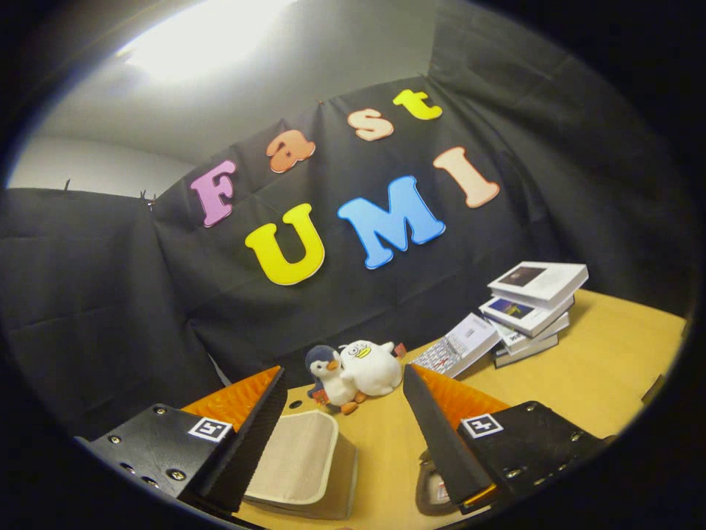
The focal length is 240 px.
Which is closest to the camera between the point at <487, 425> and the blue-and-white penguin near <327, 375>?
The point at <487, 425>
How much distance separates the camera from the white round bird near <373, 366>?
58 centimetres
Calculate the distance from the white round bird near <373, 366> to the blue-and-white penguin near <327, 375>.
13 centimetres
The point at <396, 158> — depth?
90 centimetres
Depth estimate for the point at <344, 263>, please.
94 centimetres
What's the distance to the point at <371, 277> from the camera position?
92 centimetres
